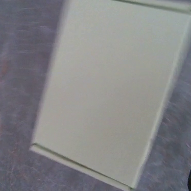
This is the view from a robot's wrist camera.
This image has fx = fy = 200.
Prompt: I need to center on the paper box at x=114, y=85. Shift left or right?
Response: right

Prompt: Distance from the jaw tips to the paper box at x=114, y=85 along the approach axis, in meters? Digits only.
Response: 0.082

